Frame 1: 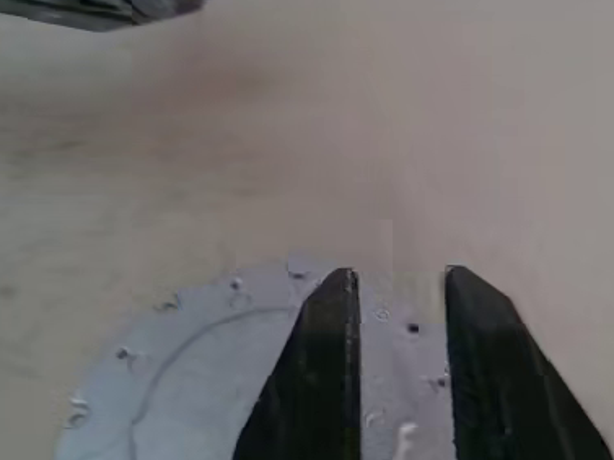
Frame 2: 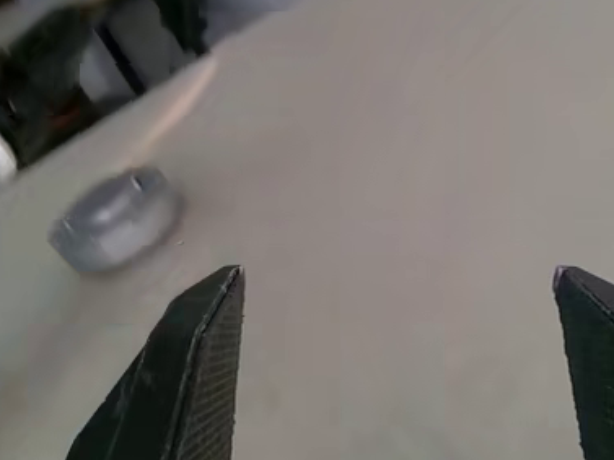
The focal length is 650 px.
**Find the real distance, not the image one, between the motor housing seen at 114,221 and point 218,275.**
38.1 cm

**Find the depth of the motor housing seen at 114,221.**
46.2 cm

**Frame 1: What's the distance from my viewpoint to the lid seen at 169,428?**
14.2 cm

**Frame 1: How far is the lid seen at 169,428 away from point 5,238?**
12.1 cm

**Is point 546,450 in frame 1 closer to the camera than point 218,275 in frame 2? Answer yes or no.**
yes

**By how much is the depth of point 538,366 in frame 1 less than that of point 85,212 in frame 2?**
39.2 cm

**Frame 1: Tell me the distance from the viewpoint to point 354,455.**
6.7 cm

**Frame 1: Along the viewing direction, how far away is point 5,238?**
22.8 cm

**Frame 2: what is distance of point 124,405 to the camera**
7.5 cm

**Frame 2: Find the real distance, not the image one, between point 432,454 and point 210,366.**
17.3 cm

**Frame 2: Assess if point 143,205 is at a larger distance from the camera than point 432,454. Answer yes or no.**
yes

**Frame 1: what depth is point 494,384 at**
7.3 cm

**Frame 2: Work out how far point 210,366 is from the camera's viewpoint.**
8.5 cm

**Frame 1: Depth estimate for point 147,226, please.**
22.8 cm

